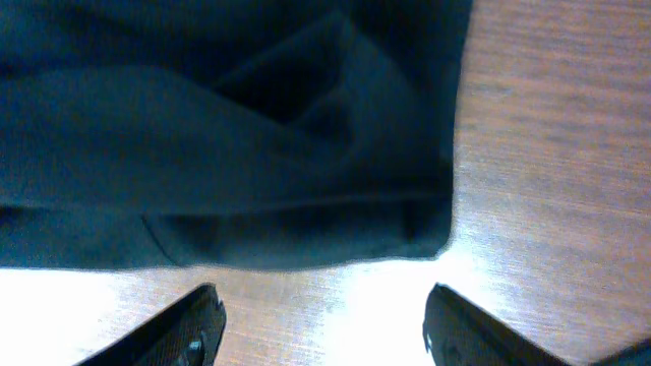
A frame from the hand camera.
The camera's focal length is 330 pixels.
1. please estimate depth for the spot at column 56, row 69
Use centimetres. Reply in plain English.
The camera is separated from the spot at column 56, row 69 by 12.3 cm.
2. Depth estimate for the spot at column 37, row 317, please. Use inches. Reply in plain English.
The z-distance from the camera to the spot at column 37, row 317 is 6.2 in.
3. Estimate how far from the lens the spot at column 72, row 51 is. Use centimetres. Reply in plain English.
From the lens, the spot at column 72, row 51 is about 12.1 cm away.
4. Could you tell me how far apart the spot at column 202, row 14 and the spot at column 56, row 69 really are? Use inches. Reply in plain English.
The spot at column 202, row 14 and the spot at column 56, row 69 sit about 2.4 in from each other.
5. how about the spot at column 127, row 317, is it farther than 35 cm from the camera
Nope
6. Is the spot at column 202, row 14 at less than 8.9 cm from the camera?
Nope
